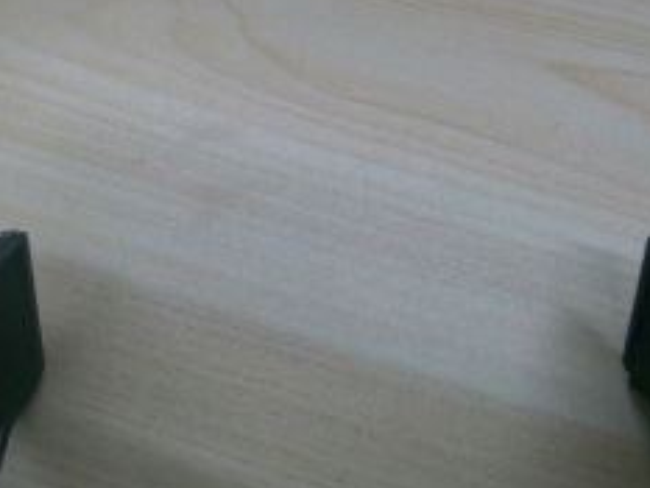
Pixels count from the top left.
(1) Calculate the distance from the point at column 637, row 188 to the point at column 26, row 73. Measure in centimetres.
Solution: Approximately 11.9 cm.
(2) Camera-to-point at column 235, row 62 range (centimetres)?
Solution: Approximately 12.1 cm.
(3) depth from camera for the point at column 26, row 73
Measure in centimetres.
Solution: Approximately 11.6 cm.
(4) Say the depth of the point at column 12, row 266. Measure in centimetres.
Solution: Approximately 7.2 cm.
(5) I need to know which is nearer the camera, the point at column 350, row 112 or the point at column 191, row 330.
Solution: The point at column 191, row 330.
